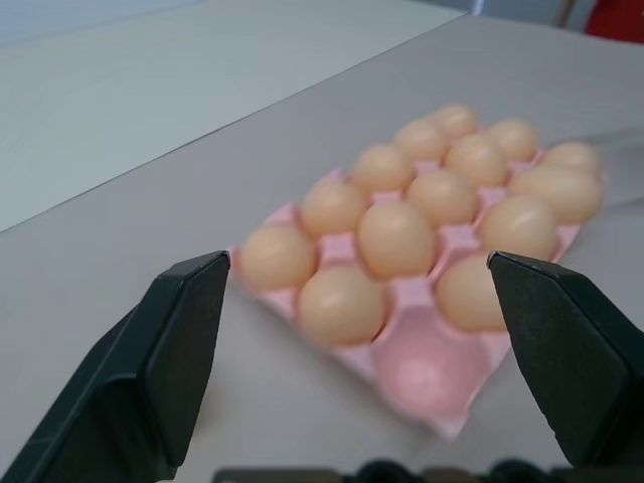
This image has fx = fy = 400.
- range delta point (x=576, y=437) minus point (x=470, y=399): -86 millimetres.
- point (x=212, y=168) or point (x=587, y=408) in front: Point (x=587, y=408).
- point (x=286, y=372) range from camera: 184 millimetres.
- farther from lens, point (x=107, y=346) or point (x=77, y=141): Point (x=77, y=141).
